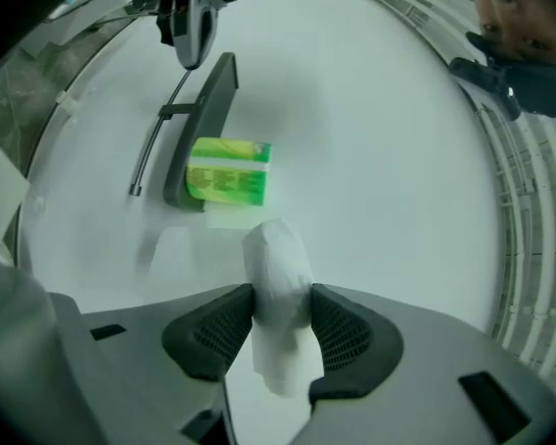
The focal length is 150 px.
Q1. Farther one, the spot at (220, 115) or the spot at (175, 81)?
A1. Between the spot at (220, 115) and the spot at (175, 81), the one lying at greater depth is the spot at (175, 81).

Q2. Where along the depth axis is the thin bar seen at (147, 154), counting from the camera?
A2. Seen from the camera, the thin bar seen at (147, 154) lies at a depth of 0.171 metres.

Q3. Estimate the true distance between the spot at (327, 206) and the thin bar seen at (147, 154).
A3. The Euclidean distance from the spot at (327, 206) to the thin bar seen at (147, 154) measures 0.301 metres.

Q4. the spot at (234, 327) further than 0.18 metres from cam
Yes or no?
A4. No.

